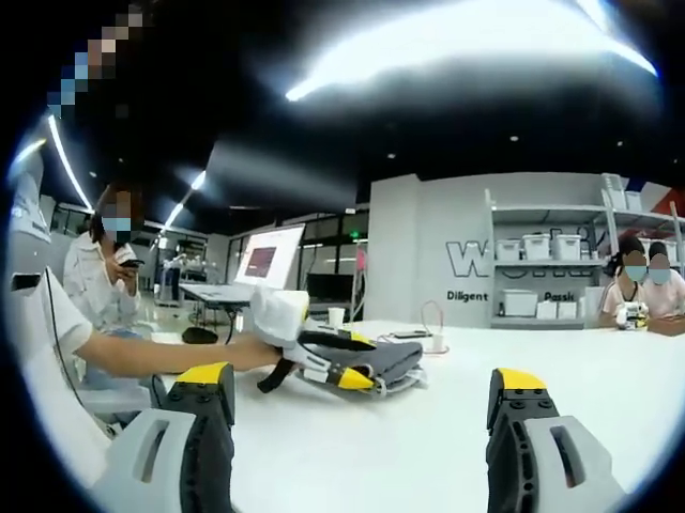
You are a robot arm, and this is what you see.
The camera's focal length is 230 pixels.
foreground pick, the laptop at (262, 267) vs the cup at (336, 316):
the laptop
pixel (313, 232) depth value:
478.2 cm
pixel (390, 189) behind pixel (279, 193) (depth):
239.6 cm
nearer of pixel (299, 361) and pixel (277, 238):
pixel (299, 361)
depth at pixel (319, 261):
455.7 cm
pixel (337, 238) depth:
437.7 cm
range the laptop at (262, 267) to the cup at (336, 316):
38.1 cm
